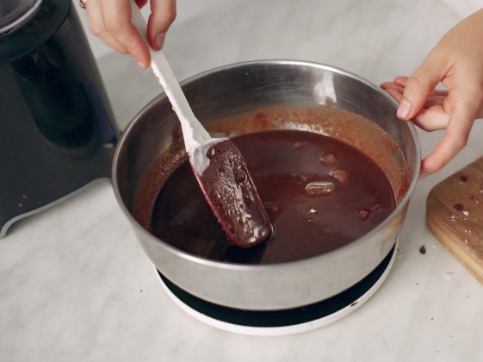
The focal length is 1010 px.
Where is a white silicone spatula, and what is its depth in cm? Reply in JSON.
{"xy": [213, 162], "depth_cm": 76.4}
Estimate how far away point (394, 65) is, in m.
0.961
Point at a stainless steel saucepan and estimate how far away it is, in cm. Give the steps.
Location: (249, 96)
Opposite edges: (125, 210), (417, 140)
Size in the image = √((417 - 125)² + (210 - 140)²) = 300 px
Real size ≈ 23.7 cm
Distance = focal length × real size / size in the image = 1010 × 23.7 / 300 = 79.8 cm
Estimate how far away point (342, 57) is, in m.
0.975
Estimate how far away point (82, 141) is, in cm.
78.8
